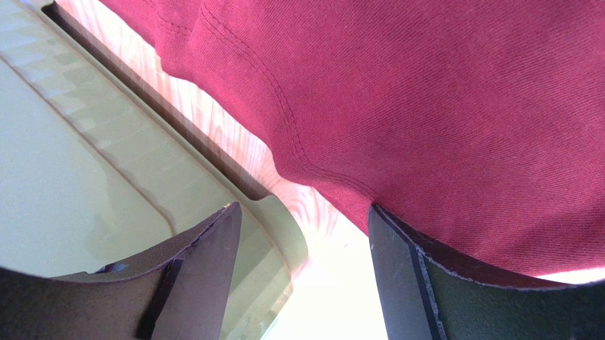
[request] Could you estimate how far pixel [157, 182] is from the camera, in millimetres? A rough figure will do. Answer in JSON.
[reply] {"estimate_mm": 178}
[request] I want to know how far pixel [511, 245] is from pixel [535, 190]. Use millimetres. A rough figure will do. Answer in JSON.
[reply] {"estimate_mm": 25}
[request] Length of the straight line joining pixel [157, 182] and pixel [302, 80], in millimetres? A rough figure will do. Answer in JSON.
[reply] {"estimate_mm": 108}
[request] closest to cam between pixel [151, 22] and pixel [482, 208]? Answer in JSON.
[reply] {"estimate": "pixel [482, 208]"}
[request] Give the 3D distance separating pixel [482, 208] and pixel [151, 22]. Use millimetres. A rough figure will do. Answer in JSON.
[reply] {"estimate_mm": 191}
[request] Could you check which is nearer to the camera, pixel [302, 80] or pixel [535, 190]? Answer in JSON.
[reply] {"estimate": "pixel [535, 190]"}
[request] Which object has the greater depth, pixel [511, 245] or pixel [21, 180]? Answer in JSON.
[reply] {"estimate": "pixel [21, 180]"}
